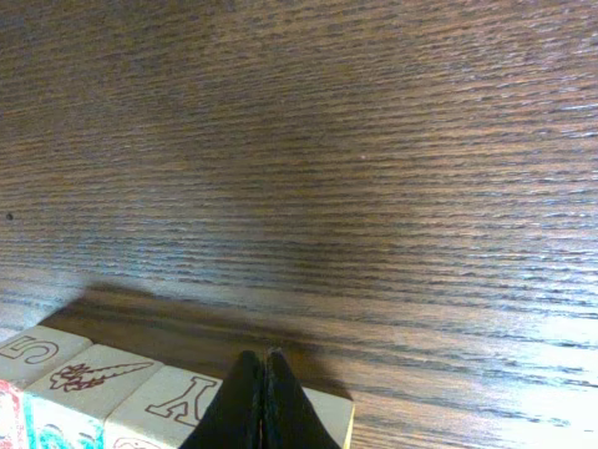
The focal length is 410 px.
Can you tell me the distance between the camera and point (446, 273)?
0.332 ft

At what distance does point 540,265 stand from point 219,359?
9.0 centimetres

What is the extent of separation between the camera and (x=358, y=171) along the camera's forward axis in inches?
4.02

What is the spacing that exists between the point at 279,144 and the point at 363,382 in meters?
0.068

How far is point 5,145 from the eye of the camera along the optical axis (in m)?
0.132

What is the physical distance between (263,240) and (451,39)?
0.066m

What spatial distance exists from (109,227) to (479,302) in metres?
0.109

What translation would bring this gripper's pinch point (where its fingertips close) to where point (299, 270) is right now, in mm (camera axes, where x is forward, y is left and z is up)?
(17, -10, 22)

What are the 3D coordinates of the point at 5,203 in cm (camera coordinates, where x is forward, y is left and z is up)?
(13.7, 10.7, 0.8)

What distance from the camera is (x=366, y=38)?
0.313 feet

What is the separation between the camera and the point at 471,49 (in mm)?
91

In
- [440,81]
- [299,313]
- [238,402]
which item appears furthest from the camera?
[299,313]

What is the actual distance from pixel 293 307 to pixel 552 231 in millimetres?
64

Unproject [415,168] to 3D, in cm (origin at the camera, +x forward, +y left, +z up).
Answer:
(9.8, -2.7, 1.3)

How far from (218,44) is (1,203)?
0.102 m

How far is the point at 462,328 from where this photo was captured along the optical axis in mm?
103

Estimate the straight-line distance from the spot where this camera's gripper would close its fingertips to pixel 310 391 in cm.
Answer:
2.9

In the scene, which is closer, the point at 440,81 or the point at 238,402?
the point at 238,402

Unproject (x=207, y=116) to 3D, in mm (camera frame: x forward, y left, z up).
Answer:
(110, 25, 30)

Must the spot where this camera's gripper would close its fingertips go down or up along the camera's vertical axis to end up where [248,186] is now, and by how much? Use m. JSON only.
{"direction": "up", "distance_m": 0.045}

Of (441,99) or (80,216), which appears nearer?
(441,99)

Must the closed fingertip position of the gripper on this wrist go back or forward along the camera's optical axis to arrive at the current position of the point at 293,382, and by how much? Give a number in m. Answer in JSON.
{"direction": "back", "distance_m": 0.018}

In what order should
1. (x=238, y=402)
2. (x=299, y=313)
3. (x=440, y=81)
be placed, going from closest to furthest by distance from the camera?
(x=238, y=402) < (x=440, y=81) < (x=299, y=313)

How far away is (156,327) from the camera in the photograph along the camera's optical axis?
129 mm

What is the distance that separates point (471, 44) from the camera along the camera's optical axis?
0.296 feet

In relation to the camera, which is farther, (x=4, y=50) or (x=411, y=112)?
(x=4, y=50)

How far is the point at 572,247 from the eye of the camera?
0.305 ft
